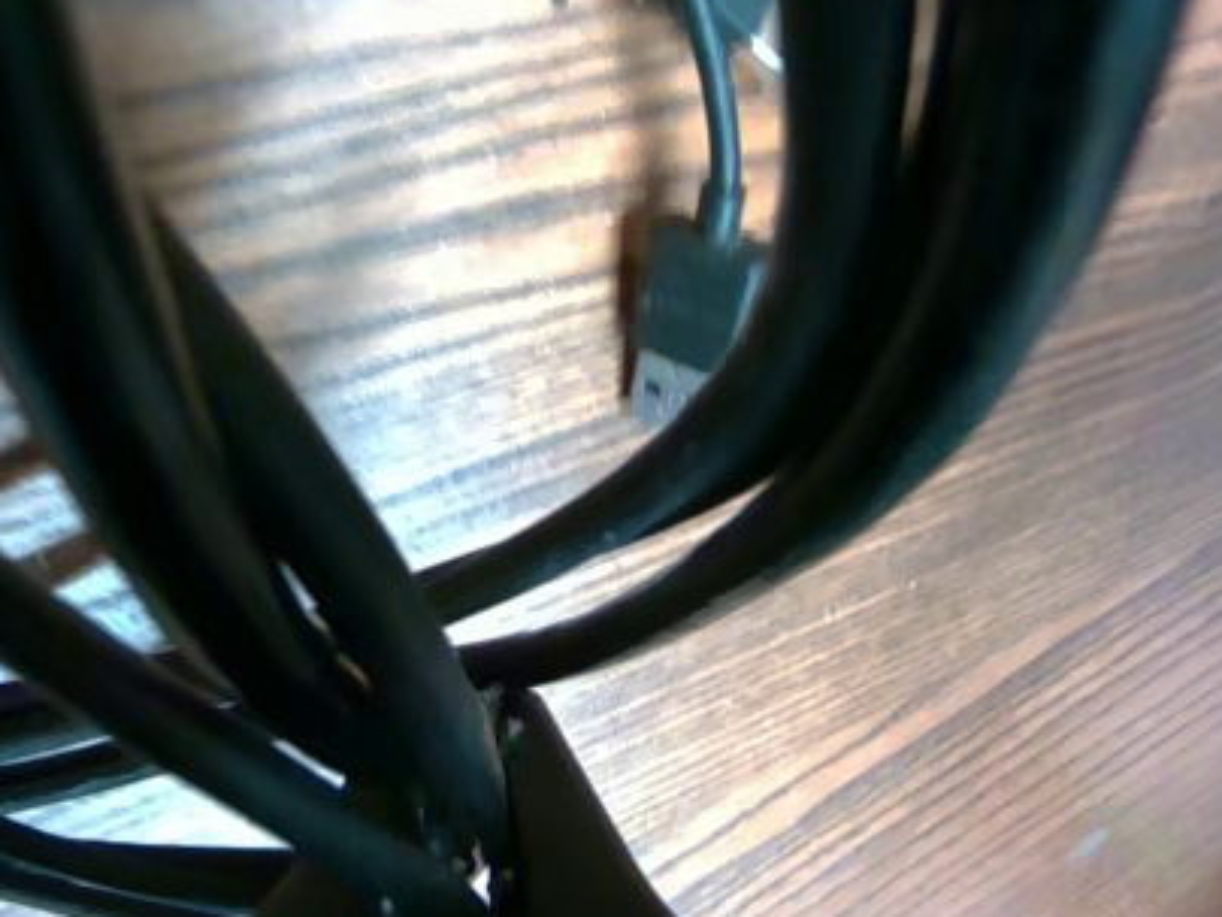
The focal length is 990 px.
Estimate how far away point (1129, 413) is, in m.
0.192
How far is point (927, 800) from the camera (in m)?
0.219
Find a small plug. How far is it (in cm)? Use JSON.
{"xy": [703, 276], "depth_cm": 12.9}
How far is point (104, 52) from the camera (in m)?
0.096
